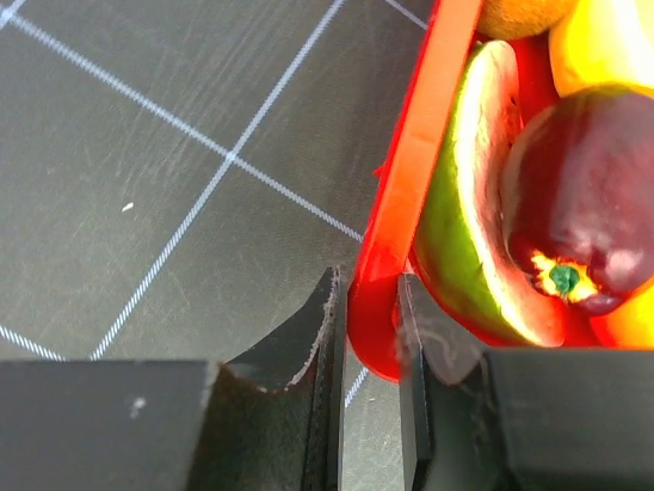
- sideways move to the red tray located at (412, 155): 0.013 metres right.
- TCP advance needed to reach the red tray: 0.030 metres.
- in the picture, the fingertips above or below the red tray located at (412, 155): Below.
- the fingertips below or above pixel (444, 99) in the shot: Below.
